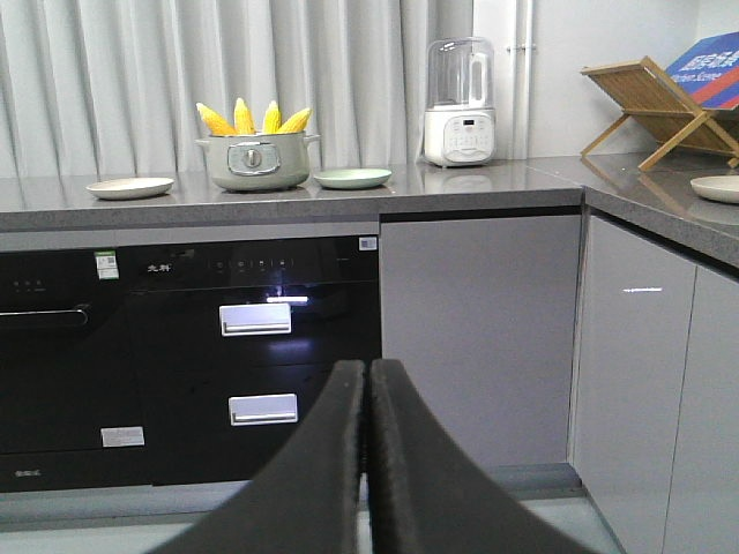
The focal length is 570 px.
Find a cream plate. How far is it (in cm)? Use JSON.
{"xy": [131, 188], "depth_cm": 132.7}
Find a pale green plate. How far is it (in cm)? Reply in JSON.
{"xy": [352, 178], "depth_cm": 136.4}
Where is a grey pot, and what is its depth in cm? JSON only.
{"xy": [255, 162], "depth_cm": 132.1}
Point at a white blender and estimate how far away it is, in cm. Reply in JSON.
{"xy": [461, 104], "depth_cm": 170.4}
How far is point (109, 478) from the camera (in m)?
1.437
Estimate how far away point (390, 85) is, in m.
1.804
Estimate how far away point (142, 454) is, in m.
1.425
